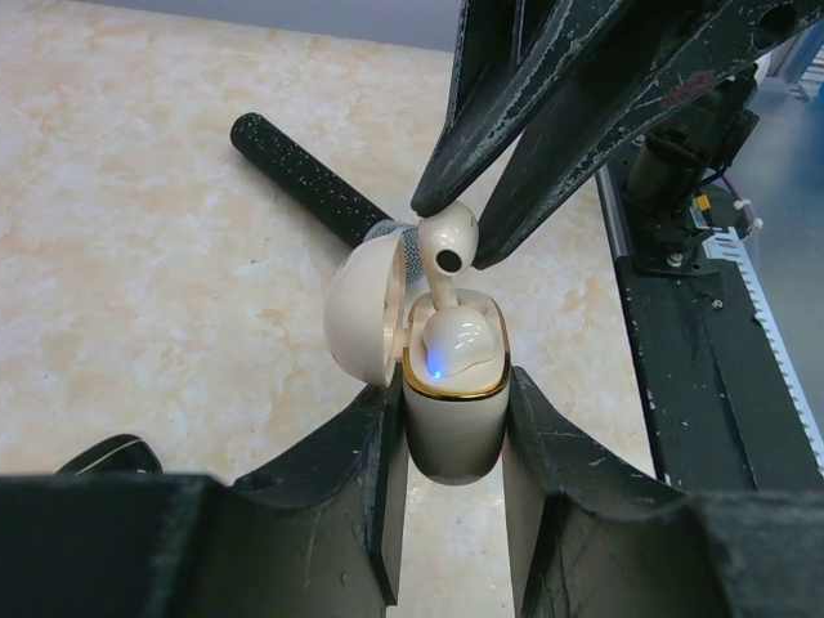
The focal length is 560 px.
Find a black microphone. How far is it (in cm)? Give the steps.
Position in the image: (303, 174)
Edge pixels: (315, 215), (342, 179)
Apparent size = √((342 - 315)² + (215 - 179)²) = 45 px
Physical size ≈ 3.7 cm
Distance = focal length × physical size / apparent size = 560 × 3.7 / 45 = 46.0 cm
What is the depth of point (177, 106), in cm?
55.5
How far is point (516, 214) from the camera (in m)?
0.126
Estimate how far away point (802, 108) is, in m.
0.713
